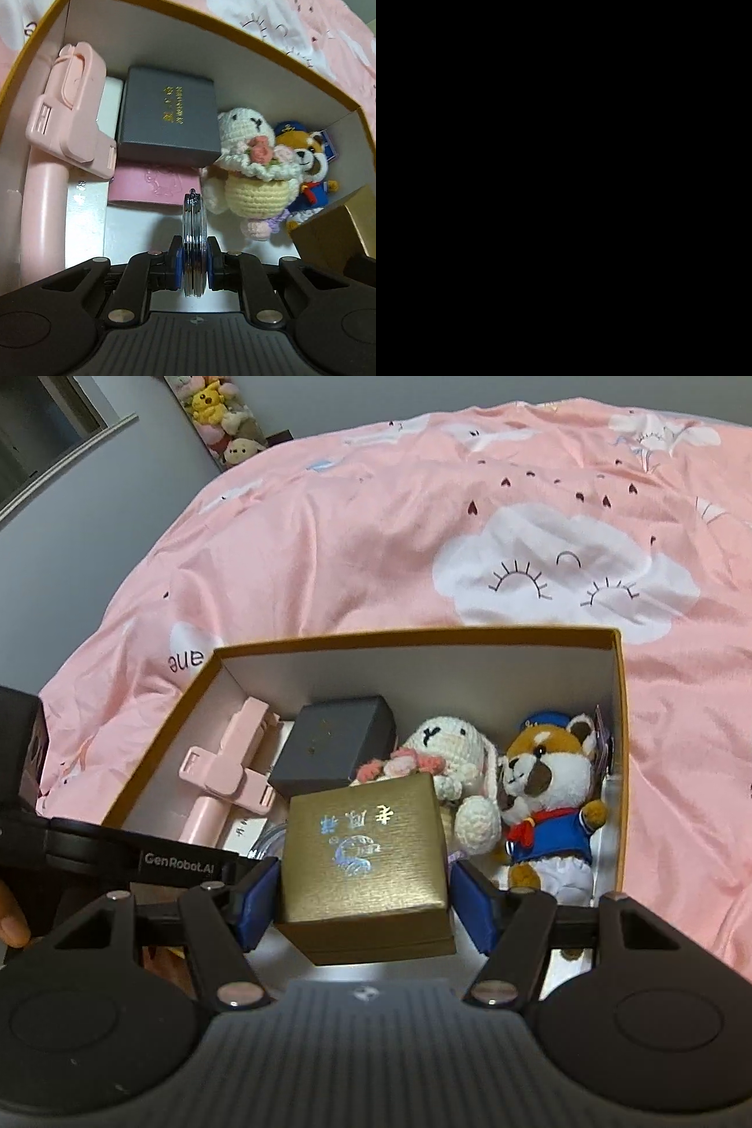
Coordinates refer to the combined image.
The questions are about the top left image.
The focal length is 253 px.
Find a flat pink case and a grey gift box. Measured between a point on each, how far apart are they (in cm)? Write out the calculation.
Flat pink case: pixel (151, 187), depth ≈ 19.3 cm
Grey gift box: pixel (166, 112), depth ≈ 17.8 cm
Gap in the image plane ≈ 5.6 cm
Depth gap = 19.3 − 17.8 = 1.5 cm
Distance = √(gap in the image plane² + depth gap²) = √(5.6² + 1.5²) = 5.8 cm
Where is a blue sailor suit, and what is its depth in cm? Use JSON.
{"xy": [315, 197], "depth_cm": 23.3}
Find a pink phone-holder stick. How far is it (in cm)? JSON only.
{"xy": [66, 125], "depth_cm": 11.9}
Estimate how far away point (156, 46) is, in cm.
16.7
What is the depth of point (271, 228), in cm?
20.4
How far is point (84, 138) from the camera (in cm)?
13.0
